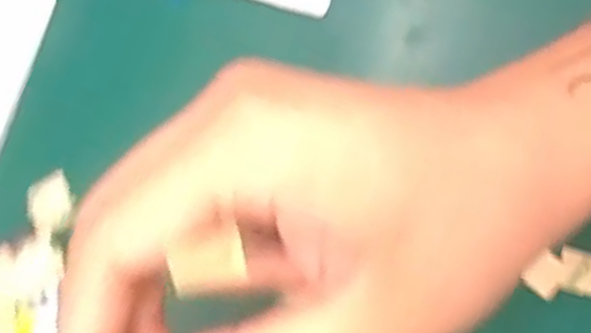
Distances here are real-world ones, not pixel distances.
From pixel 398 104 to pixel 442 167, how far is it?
0.87 inches

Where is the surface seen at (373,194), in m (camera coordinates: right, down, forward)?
(0.018, 0.006, 0.188)

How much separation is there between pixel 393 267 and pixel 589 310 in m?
0.152

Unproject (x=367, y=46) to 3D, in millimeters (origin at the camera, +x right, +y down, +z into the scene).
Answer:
(35, -58, 380)

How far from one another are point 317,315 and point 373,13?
217 millimetres

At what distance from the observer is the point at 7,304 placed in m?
0.316

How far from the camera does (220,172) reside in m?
0.180

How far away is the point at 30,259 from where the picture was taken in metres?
0.321

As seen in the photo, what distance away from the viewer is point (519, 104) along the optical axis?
211 millimetres

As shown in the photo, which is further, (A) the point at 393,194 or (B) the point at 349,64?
(B) the point at 349,64

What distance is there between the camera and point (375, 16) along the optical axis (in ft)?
1.246

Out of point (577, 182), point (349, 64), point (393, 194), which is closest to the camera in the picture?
point (393, 194)

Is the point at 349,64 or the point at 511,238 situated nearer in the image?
the point at 511,238

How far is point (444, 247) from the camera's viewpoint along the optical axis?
7.77 inches

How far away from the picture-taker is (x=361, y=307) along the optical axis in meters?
0.193

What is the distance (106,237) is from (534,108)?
11.3cm

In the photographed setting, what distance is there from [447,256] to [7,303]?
0.186m

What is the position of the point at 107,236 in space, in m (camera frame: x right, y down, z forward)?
(-0.040, 0.015, 0.186)

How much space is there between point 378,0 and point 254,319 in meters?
0.218

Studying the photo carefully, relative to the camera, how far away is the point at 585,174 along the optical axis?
213 millimetres

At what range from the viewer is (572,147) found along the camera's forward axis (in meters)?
0.212

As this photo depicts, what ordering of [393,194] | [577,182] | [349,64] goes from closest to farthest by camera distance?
[393,194] → [577,182] → [349,64]
